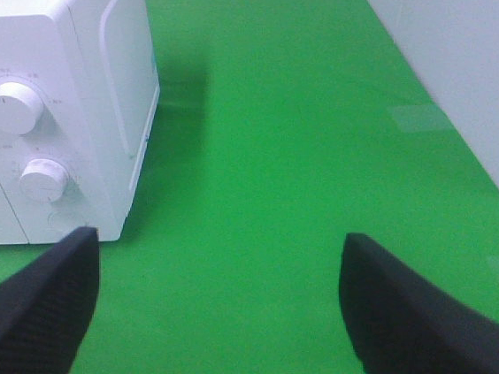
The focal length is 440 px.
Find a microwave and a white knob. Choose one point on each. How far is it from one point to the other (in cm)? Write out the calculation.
Microwave: pixel (49, 82), depth ~ 33.5 cm
White knob: pixel (14, 108), depth ~ 33.0 cm
Gap across the image ~ 3.1 cm
Depth gap = 33.5 - 33.0 = 0.5 cm
Straight-line distance = sqrt(gap across the image**2 + depth gap**2) = sqrt(3.1**2 + 0.5**2) = 3.1 cm
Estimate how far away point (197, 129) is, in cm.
60.8
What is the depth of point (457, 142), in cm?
55.3
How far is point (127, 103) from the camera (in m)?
0.48
